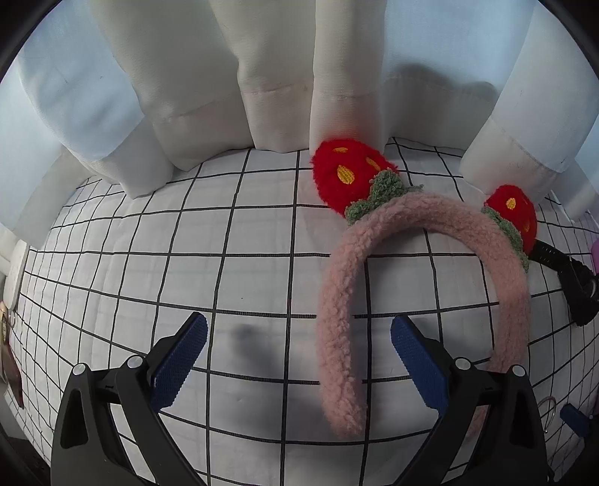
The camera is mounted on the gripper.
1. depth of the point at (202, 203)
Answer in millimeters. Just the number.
173
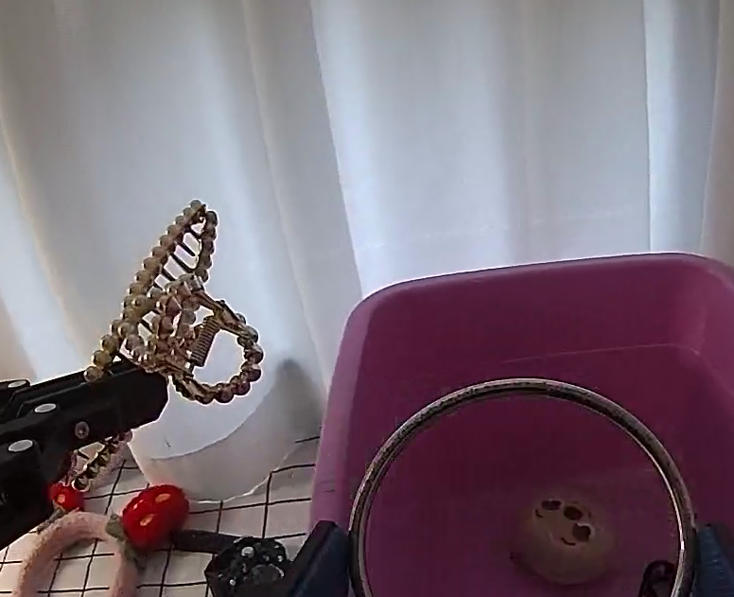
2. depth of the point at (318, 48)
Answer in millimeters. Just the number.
355
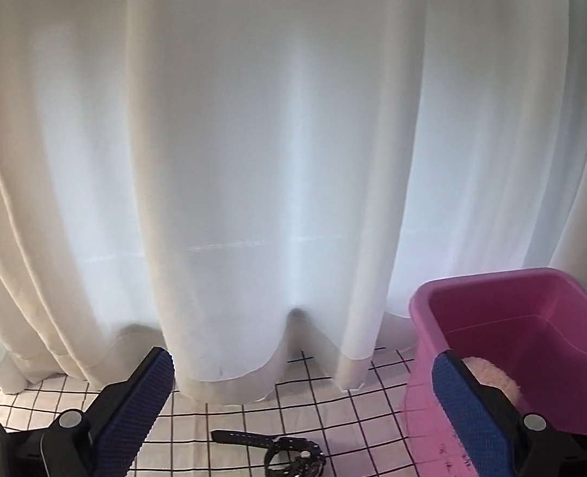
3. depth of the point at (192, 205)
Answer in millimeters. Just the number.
240
